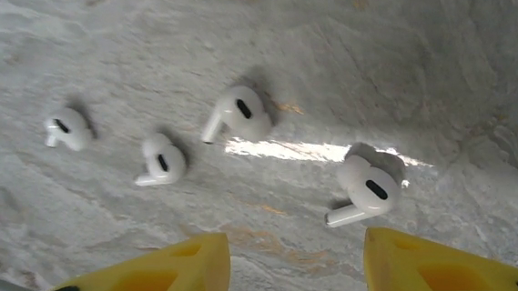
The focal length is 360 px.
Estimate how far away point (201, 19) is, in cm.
13.3
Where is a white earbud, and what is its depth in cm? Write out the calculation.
Location: (67, 127)
Edges: (68, 108), (68, 147)
Span in the image = 147 - 108 = 39 px
True span: about 1.9 cm
Depth = focal length * true span / span in the image = 360 * 1.9 / 39 = 17.5 cm
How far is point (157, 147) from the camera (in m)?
0.150
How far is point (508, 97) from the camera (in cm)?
10.1
